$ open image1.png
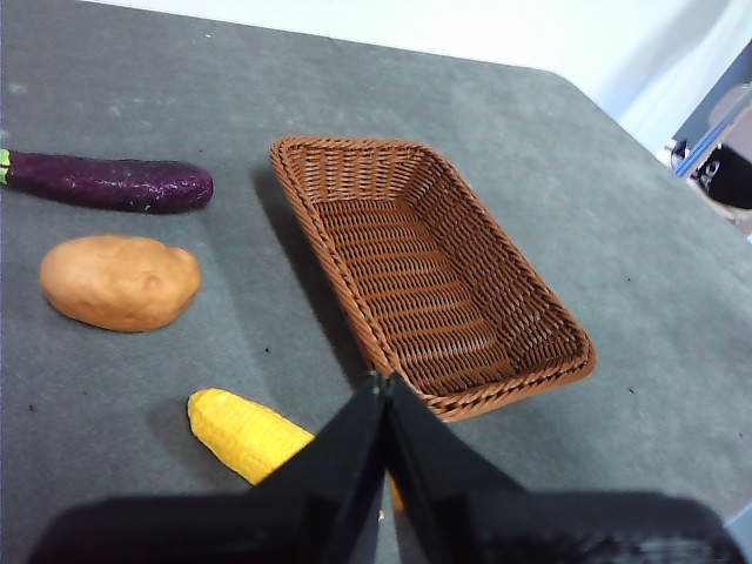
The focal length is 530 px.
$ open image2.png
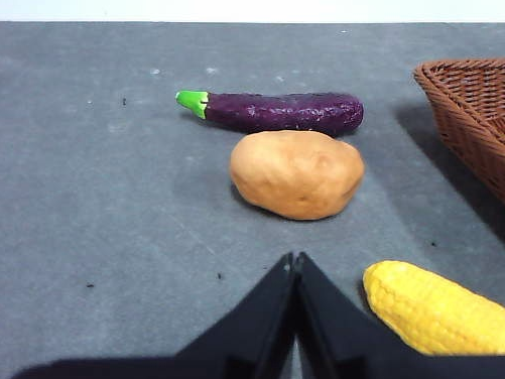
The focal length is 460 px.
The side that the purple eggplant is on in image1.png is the left.
